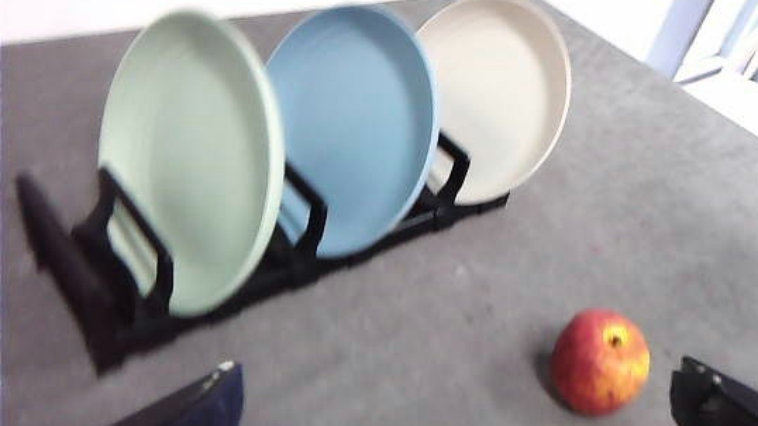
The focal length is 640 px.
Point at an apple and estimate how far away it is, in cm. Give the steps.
Location: (600, 361)
Endpoints: (570, 407), (629, 319)
Apparent size = sqrt((629 - 570)^2 + (407 - 319)^2) = 106 px
True size ≈ 8.1 cm
Distance from the camera = focal length * true size / apparent size = 640 * 8.1 / 106 = 48.9 cm
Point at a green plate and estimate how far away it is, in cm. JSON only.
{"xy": [195, 155], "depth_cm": 46.6}
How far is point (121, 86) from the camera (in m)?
0.50
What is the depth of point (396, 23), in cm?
49.1
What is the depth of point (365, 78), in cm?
52.7
